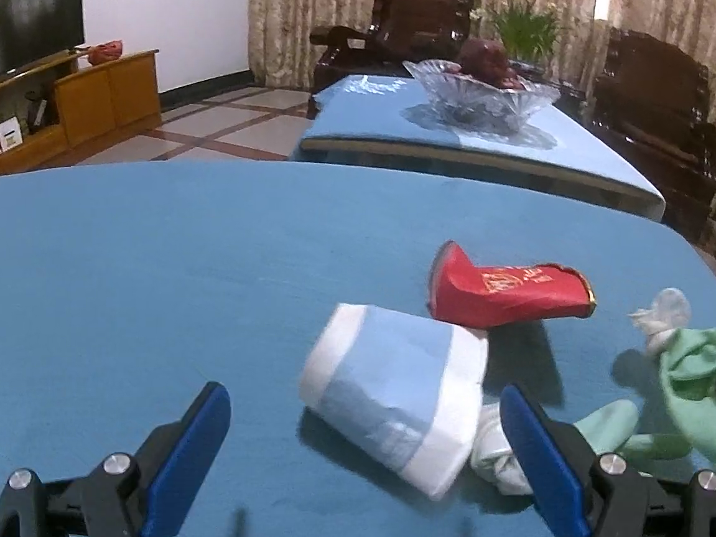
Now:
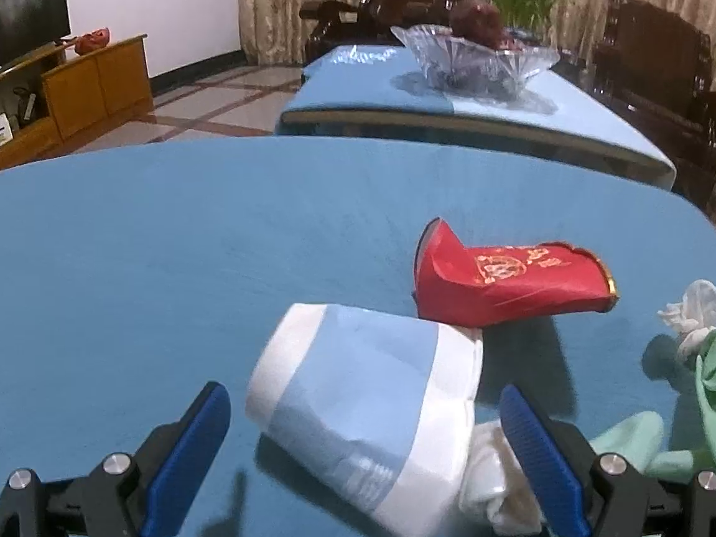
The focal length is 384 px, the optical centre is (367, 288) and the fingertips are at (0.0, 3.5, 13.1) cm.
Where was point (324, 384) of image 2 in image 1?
[367, 365]
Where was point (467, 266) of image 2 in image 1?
[476, 280]
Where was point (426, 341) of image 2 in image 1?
[443, 337]
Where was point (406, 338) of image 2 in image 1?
[427, 334]
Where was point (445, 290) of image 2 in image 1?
[457, 298]
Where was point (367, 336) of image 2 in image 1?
[398, 330]
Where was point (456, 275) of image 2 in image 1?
[468, 285]
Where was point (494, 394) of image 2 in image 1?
[497, 387]
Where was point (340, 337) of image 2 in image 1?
[378, 330]
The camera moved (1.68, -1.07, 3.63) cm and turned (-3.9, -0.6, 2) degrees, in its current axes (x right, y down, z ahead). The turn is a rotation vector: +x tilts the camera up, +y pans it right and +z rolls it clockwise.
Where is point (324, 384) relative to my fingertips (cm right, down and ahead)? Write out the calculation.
Same point in image 1: (367, 365)
Lens distortion: small
Without the rotation = (367, 365) rotated by (3.9, 0.6, -2) degrees = (373, 338)
Parallax in x = 373 - 324 = 49 px
Pixels from centre = 373 - 367 = 6 px
Depth = (focal length · move right - pixels from centre · move ahead) / parallax = (384 · 1.68 - 6 · 3.63) / 49 = (645.12 - 21.78) / 49 = 623.34 / 49 = 12.7 cm
Right of the camera = (x - centre x) · depth / focal length = (324 - 367) · 12.7 / 384 = -1.4 cm
Down from the camera = (y - centre y) · depth / focal length = (384 - 288) · 12.7 / 384 = 3.2 cm
Offset = (right, down, depth) - fingertips = (-1.4, 3.2, 12.7) - (0.0, 3.5, 13.1) = (-1.4, -0.3, -0.4) cm
Would closing now pinch that exact spot? yes
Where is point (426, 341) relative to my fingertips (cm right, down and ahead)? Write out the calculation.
Same point in image 1: (443, 337)
Lens distortion: small
Without the rotation = (443, 337) rotated by (3.9, 0.6, -2) degrees = (448, 308)
Parallax in y = 308 - 341 = -33 px
Pixels from centre = 308 - 288 = 20 px
Depth = (focal length · move down - pixels from centre · move ahead) / parallax = (384 · (-1.07) - 20 · 3.63) / (-33) = (-410.88 - 72.6) / (-33) = -483.48 / (-33) = 14.7 cm
Right of the camera = (x - centre x) · depth / focal length = (426 - 367) · 14.7 / 384 = 2.3 cm
Down from the camera = (y - centre y) · depth / focal length = (341 - 288) · 14.7 / 384 = 2.0 cm
Offset = (right, down, depth) - fingertips = (2.3, 2.0, 14.7) - (0.0, 3.5, 13.1) = (2.3, -1.5, 1.6) cm
Would closing now pinch that exact spot? no
